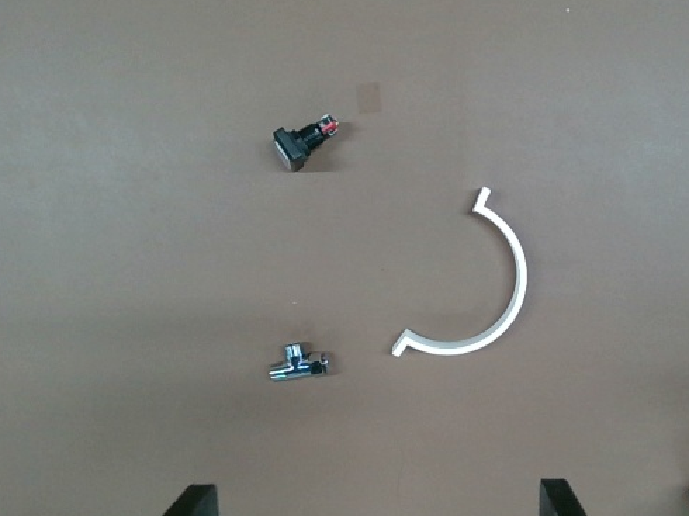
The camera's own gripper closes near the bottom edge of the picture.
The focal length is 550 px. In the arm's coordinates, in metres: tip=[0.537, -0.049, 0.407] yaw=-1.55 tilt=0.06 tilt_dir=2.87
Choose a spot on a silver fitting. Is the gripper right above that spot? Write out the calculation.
Silver fitting: at (295, 363)
Where the gripper would land: (413, 291)
Error right in the image ≈ -0.125 m
Error up in the image ≈ -0.072 m
Image right, in the arm's axes = (cos(yaw), sin(yaw)) = (cos(-1.55), sin(-1.55)) = (0.021, -1.000)
Image up, in the arm's axes = (-sin(yaw), cos(yaw)) = (1.000, 0.021)
Move = error right · image right + error up · image up = -0.125 · (0.021, -1.000) + (-0.072) · (1.000, 0.021) = (-0.075, 0.123) m
Target = tip + move = (0.537, -0.049) + (-0.075, 0.123) = (0.462, 0.074) m
Length of the move = √((-0.075)² + 0.123²) = 0.144 m
Lined up (within 0.02 m)? 0.144 ≥ 0.02, so no
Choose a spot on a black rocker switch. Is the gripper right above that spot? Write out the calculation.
Black rocker switch: at (298, 145)
Where the gripper would land: (413, 291)
Error right in the image ≈ -0.107 m
Error up in the image ≈ 0.149 m
Image right, in the arm's axes = (cos(yaw), sin(yaw)) = (cos(-1.55), sin(-1.55)) = (0.021, -1.000)
Image up, in the arm's axes = (-sin(yaw), cos(yaw)) = (1.000, 0.021)
Move = error right · image right + error up · image up = -0.107 · (0.021, -1.000) + 0.149 · (1.000, 0.021) = (0.147, 0.110) m
Target = tip + move = (0.537, -0.049) + (0.147, 0.110) = (0.684, 0.061) m
Length of the move = √(0.147² + 0.110²) = 0.184 m
Lined up (within 0.02 m)? 0.184 ≥ 0.02, so no
